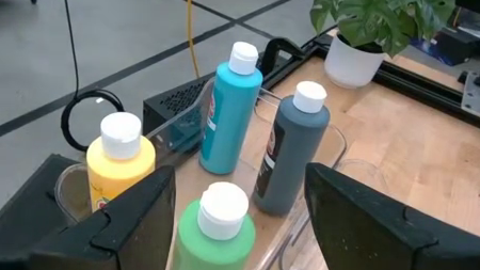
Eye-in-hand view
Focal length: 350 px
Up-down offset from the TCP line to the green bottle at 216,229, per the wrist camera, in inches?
2.9 down
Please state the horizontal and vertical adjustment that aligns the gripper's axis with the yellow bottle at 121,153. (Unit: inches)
2.7 left / 1.9 down
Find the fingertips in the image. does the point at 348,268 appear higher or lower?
lower
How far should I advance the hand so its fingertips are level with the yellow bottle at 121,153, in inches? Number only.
4.5
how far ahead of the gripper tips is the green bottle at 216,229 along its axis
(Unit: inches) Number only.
2.6
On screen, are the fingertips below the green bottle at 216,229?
no
